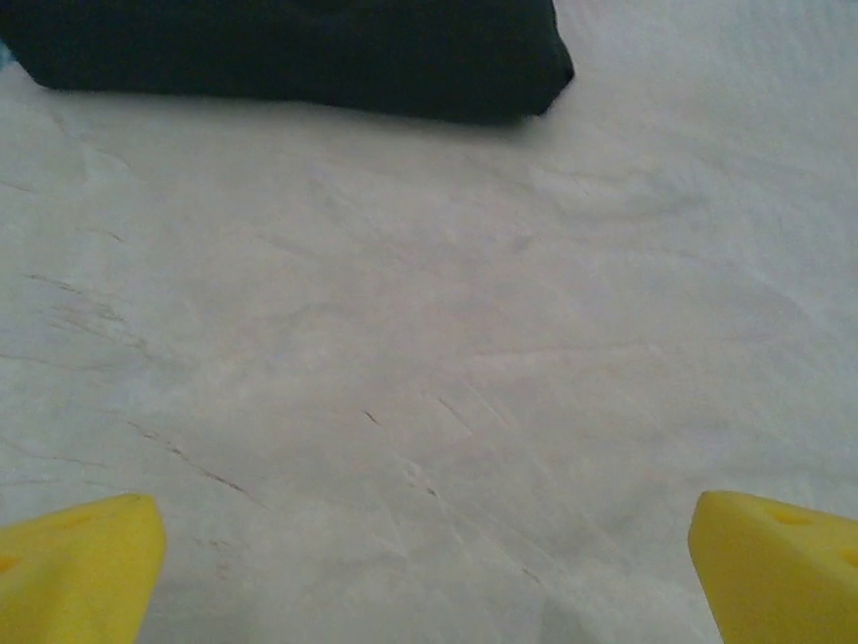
remaining gripper advance to the black fabric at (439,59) ... 17.5 centimetres
wrist frame vert delta from the gripper axis to the black fabric ... 7.5 centimetres up
the black fabric lateral offset from jaws ... 0.7 centimetres to the right
